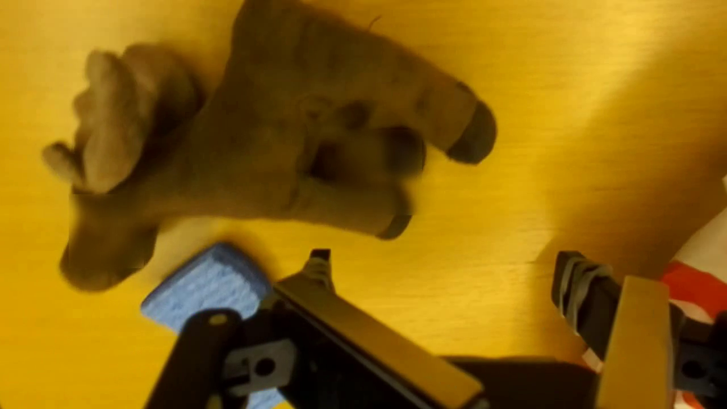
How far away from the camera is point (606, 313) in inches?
5.09

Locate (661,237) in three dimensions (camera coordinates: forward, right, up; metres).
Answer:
(0.264, 0.187, -0.020)

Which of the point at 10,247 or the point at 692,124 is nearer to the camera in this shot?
the point at 692,124

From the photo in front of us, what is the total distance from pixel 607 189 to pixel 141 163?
0.26m

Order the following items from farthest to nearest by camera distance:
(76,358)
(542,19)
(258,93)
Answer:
(76,358), (542,19), (258,93)

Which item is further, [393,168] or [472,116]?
[393,168]

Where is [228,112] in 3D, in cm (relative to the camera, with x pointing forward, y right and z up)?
(18.1, -6.0, 4.1)

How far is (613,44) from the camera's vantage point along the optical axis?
0.22 m

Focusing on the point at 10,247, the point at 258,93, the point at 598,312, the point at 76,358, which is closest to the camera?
the point at 598,312

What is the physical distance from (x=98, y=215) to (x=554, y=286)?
207mm

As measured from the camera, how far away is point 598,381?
8.6 cm

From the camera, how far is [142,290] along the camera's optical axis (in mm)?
274

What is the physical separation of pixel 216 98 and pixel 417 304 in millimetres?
180

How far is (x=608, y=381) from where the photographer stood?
82 millimetres

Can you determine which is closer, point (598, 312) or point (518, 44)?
point (598, 312)

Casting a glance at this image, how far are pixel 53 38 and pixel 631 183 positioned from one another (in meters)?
0.33

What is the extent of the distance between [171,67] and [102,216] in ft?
0.26

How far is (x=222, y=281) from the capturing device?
247mm

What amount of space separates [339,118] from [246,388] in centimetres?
14.9

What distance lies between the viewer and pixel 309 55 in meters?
0.17

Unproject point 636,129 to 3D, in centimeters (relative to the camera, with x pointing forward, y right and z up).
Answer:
(23.6, 15.4, 4.4)

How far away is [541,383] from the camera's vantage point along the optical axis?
0.09 metres

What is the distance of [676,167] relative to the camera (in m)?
0.25
